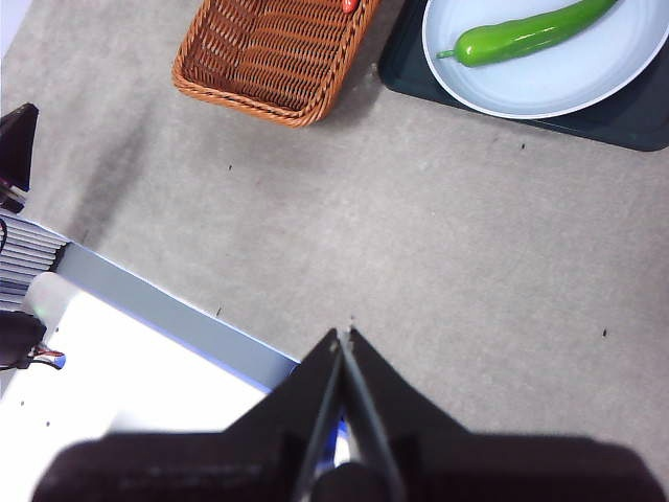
(1) Depth to the plate at pixel (585, 73), please.
Solution: 39.5cm
(2) Which has the larger distance to the camera, the pepper at pixel (523, 36) or the spot at (290, 96)?
Solution: the spot at (290, 96)
(3) Using depth, how far is the spot at (376, 267) from the spot at (247, 284)?
Solution: 13.6cm
(4) closer to camera: the spot at (169, 263) or the spot at (376, 267)?
Solution: the spot at (376, 267)
(5) Report the depth value at the spot at (42, 390).
Solution: 55.7cm
